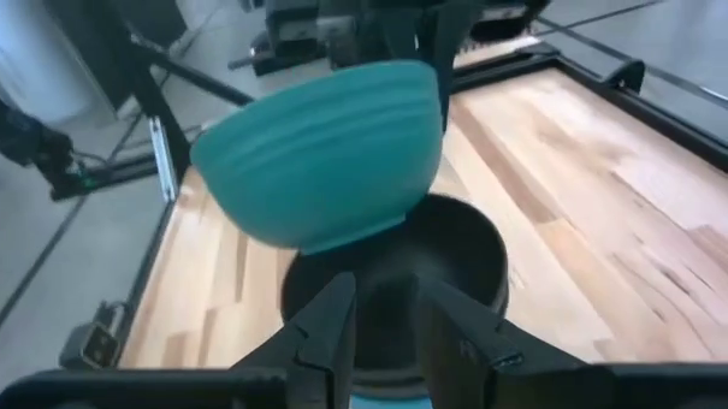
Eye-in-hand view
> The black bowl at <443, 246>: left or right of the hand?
right
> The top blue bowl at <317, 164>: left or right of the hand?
left
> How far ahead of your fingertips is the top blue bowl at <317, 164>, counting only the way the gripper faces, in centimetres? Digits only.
6.9
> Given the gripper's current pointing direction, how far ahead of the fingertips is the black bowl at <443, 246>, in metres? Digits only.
0.141
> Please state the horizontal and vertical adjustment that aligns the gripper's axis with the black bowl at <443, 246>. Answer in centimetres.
right 5.5, down 5.3
